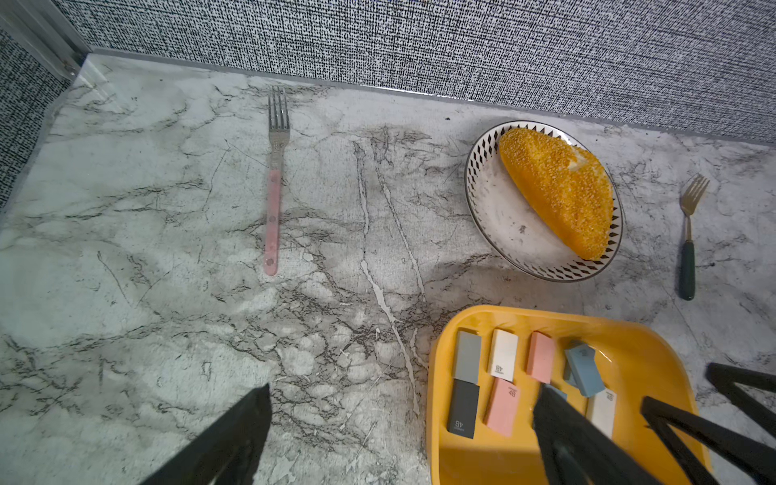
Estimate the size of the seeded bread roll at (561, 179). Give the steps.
True size: about 14.6 cm
Endpoints: (518, 128), (607, 234)
Apparent size = sqrt((607 - 518)^2 + (234 - 128)^2) = 138 px
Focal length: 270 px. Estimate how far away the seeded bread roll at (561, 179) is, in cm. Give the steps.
Depth = focal length * true size / apparent size = 270 * 14.6 / 138 = 28.6 cm
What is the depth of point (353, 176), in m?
0.33
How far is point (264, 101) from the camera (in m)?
0.35
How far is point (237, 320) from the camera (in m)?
0.26
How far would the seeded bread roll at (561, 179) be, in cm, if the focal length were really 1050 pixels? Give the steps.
Depth = focal length * true size / apparent size = 1050 * 14.6 / 138 = 111.1 cm
